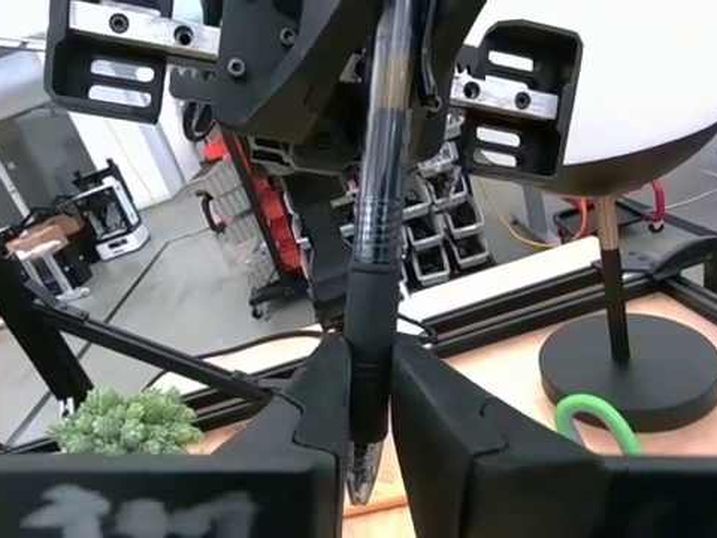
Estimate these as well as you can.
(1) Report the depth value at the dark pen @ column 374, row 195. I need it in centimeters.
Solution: 9.9 centimeters
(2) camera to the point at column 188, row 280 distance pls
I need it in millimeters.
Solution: 3812 millimeters
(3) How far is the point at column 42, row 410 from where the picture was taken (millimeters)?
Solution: 2535 millimeters
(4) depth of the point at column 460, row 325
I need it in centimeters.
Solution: 64.4 centimeters
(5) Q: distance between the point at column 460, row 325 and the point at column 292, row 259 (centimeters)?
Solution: 220.4 centimeters
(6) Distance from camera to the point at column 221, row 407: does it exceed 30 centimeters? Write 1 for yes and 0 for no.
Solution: 1
